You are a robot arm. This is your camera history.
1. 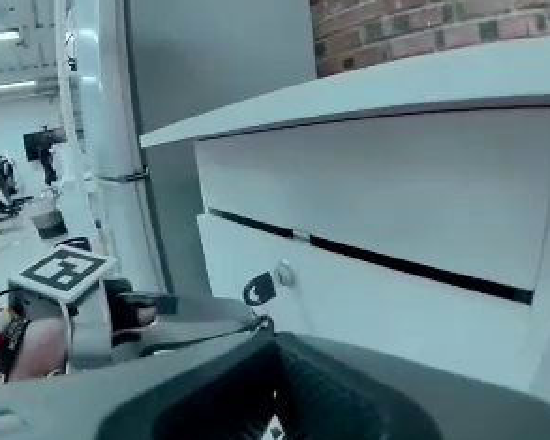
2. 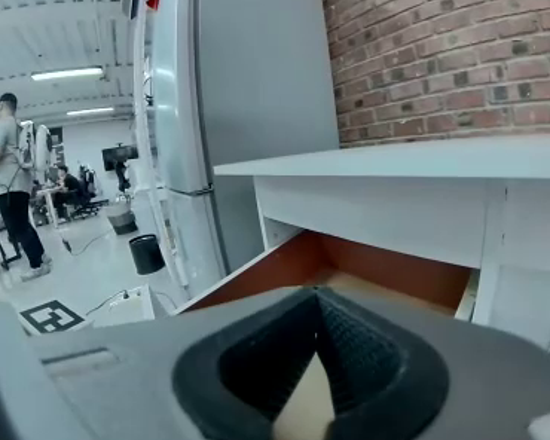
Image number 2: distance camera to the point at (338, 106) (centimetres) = 84
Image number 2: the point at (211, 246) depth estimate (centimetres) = 59
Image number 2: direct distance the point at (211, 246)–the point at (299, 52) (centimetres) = 67
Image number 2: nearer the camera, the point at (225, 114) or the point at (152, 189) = point at (225, 114)
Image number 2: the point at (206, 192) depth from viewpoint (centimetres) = 55
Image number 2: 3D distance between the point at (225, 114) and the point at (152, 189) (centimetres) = 63
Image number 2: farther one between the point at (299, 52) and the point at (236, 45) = point at (299, 52)
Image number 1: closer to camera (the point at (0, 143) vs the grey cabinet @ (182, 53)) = grey cabinet @ (182, 53)
